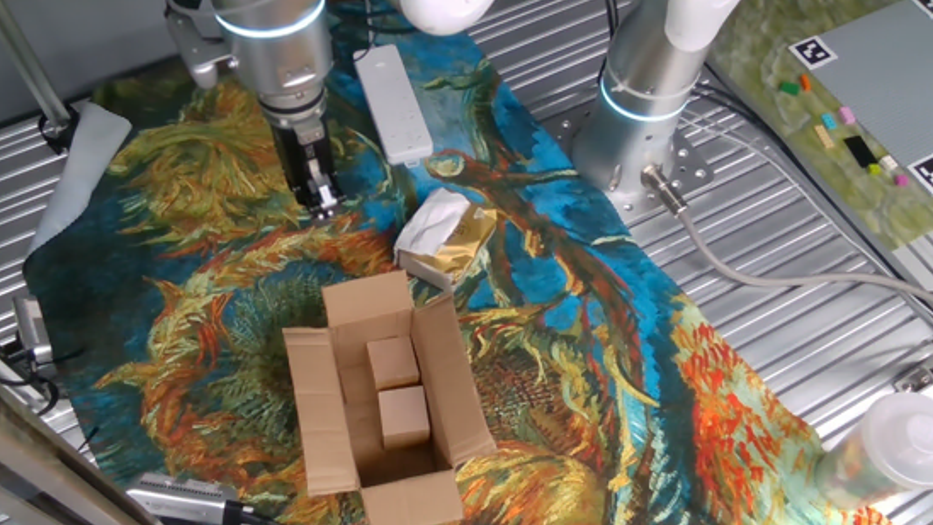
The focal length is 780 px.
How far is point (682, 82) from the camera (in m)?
1.024
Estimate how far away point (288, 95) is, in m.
0.751
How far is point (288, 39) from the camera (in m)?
0.702
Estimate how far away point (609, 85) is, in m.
1.078
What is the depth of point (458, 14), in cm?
64.5
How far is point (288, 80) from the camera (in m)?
0.736
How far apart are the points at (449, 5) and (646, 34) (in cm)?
42.7
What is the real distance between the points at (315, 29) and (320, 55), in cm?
2.5
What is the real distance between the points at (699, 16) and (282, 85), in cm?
49.6
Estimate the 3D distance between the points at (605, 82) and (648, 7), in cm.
15.5
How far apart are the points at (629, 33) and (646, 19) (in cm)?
4.1
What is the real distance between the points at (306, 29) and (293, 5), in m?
0.032
